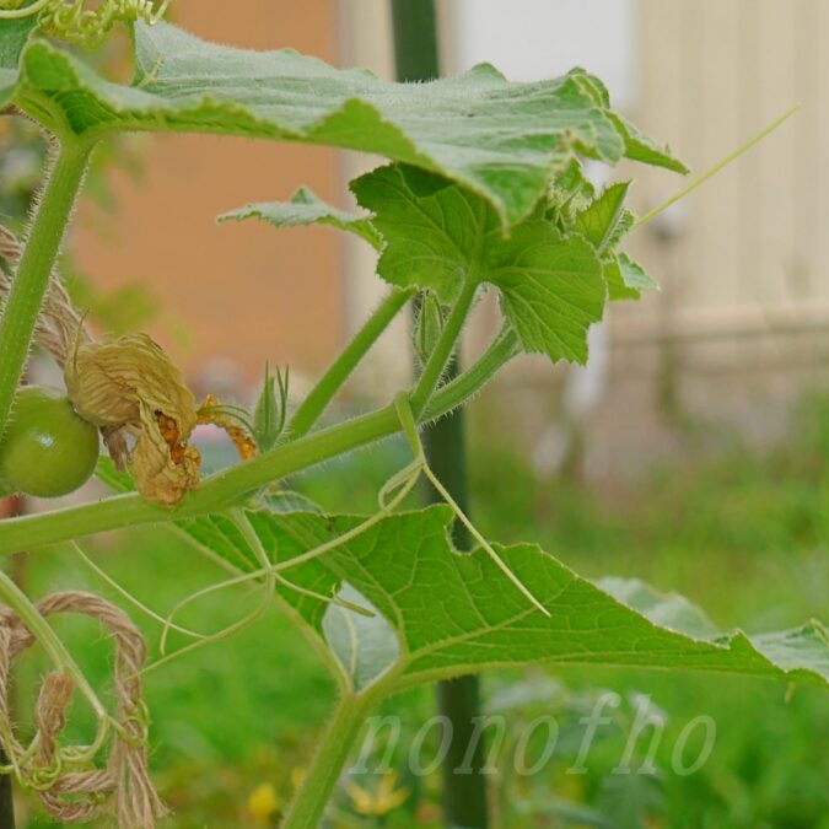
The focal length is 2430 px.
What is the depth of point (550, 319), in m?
0.515
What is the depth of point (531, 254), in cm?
51.0
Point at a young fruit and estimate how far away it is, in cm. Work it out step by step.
Position in the image: (46, 446)
Edges: (41, 387), (48, 498)
Size in the image = √((48 − 41)² + (498 − 387)²) = 111 px
Physical size ≈ 2.4 cm
Depth = focal length × physical size / size in the image = 2430 × 2.4 / 111 = 52.5 cm
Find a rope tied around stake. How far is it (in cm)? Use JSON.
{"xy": [53, 711], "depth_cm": 56.6}
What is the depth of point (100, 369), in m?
0.523
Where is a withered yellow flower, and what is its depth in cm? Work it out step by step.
Position in the image: (145, 413)
Edges: (81, 344), (199, 484)
Size in the image = √((199 − 81)² + (484 − 344)²) = 183 px
Physical size ≈ 3.9 cm
Depth = focal length × physical size / size in the image = 2430 × 3.9 / 183 = 51.8 cm
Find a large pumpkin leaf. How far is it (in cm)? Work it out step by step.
Position in the image: (351, 111)
Edges: (22, 64), (682, 170)
Size in the image = √((682 − 22)² + (170 − 64)²) = 668 px
Physical size ≈ 12.7 cm
Depth = focal length × physical size / size in the image = 2430 × 12.7 / 668 = 46.2 cm
